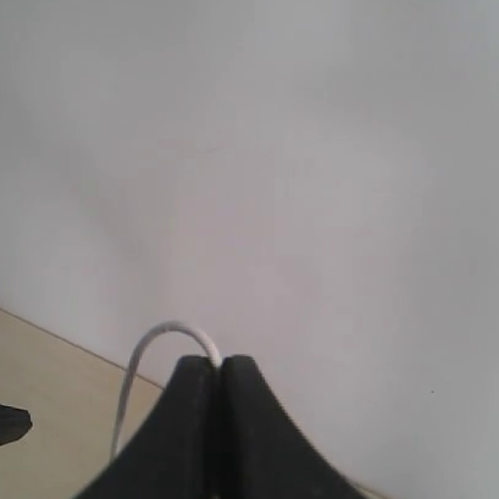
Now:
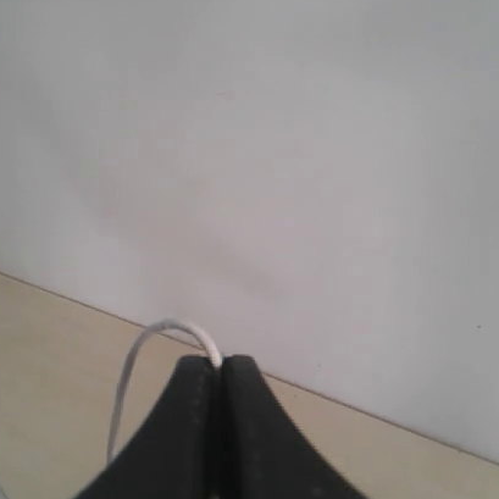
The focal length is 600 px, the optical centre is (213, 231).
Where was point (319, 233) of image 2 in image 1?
[291, 289]
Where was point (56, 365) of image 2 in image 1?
[23, 393]
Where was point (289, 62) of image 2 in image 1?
[279, 131]
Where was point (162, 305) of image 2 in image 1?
[134, 343]
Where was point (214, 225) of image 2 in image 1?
[193, 270]
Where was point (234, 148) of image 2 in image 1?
[221, 201]
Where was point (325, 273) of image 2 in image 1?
[294, 327]
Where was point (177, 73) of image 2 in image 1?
[175, 128]
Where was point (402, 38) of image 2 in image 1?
[381, 123]
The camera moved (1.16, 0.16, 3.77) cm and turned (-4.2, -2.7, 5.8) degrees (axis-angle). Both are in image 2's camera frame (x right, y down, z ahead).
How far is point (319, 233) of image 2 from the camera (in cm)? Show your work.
In image 1: (291, 289)
Lens distortion: small
Without the rotation = (291, 289) rotated by (4.2, 2.7, -5.8) degrees = (323, 236)
Shift in x = 323 - 319 = 4 px, too small to triangulate
Depth ≈ 58.0 cm
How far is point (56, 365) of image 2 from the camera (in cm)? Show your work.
In image 1: (23, 393)
Lens distortion: small
Without the rotation = (23, 393) rotated by (4.2, 2.7, -5.8) degrees = (71, 361)
Shift in x = 71 - 56 = 15 px
Pixels from centre = 71 - 213 = -142 px
Depth = (focal length × move right - pixels from centre × move ahead) / shift = (600 × 1.16 - (-142) × 3.77) / 15 = (696 - (-535.34)) / 15 = 1231.34 / 15 = 82.1 cm
